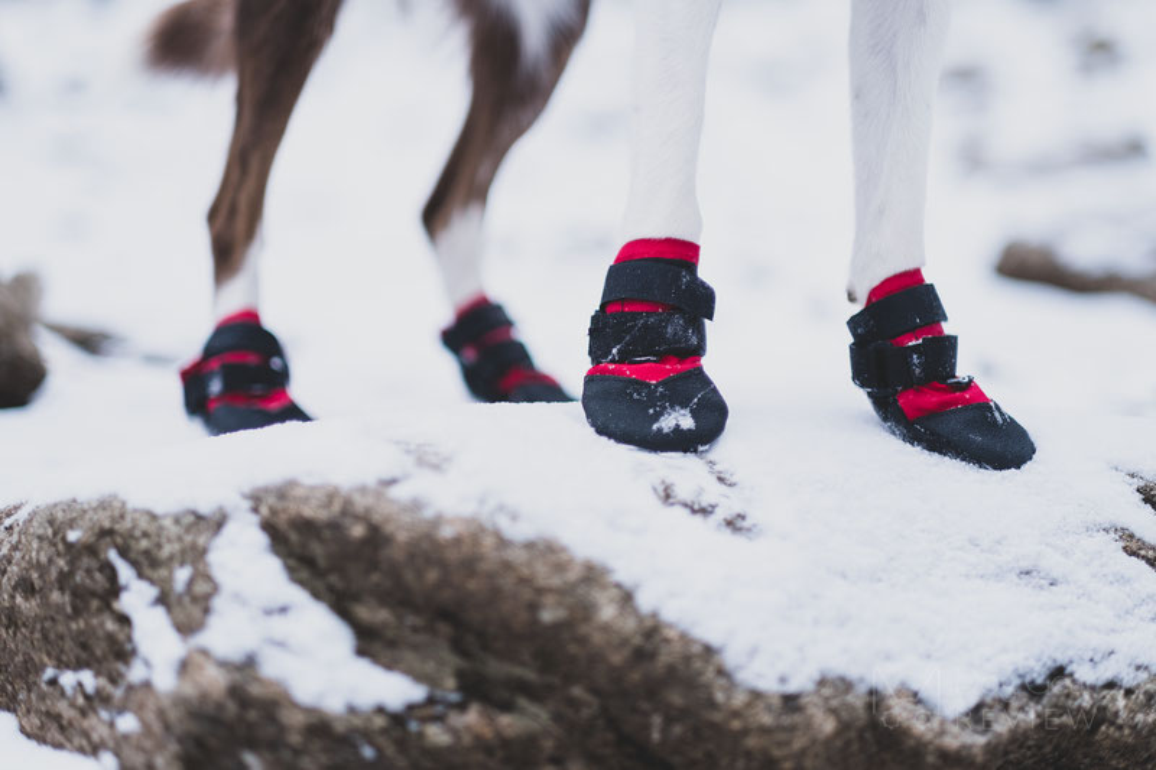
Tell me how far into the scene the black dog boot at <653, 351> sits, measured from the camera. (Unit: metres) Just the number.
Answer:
0.630
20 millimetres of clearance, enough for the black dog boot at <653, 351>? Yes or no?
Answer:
No.
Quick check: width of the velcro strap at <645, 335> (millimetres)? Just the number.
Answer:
23
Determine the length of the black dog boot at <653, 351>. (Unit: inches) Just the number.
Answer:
4.0
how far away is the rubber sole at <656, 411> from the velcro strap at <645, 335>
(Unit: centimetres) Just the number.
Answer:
4.0
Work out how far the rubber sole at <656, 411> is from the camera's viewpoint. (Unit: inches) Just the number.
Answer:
24.0
